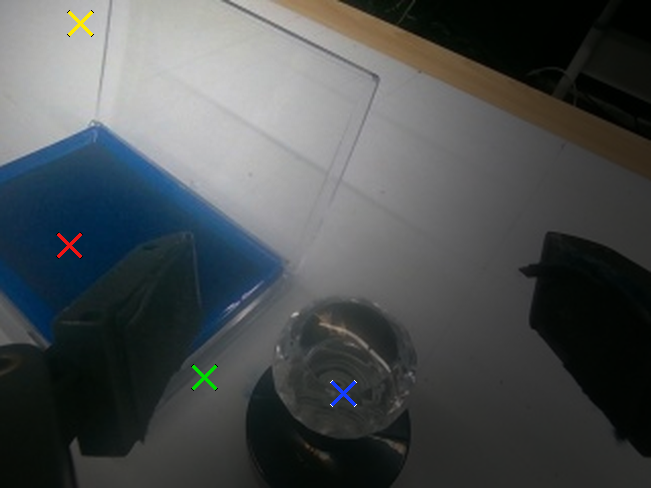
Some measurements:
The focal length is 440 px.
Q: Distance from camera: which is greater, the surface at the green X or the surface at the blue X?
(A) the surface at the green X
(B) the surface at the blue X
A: (A) the surface at the green X
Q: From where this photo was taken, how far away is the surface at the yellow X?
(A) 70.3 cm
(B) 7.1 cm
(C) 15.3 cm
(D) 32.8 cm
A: (D) 32.8 cm
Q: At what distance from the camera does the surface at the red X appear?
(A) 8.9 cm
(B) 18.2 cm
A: (B) 18.2 cm
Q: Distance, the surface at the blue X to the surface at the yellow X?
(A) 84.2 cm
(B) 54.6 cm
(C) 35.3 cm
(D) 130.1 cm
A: (C) 35.3 cm
